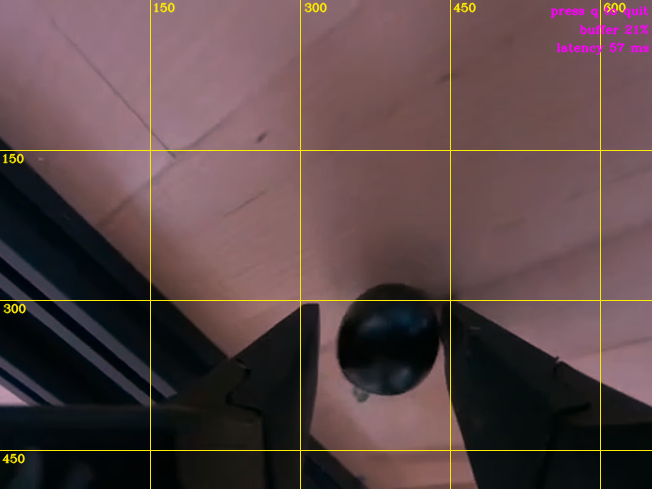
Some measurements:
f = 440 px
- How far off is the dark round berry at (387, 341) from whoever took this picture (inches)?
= 3.5
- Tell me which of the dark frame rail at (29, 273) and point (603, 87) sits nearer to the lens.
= point (603, 87)
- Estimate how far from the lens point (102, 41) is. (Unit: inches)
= 3.3
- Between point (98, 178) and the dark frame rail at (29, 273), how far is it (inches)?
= 1.2
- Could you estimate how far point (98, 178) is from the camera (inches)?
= 4.1
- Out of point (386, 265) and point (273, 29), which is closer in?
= point (273, 29)
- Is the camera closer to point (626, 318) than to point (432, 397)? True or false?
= true
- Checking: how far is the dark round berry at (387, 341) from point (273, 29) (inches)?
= 2.4
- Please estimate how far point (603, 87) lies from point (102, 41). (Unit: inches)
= 3.4
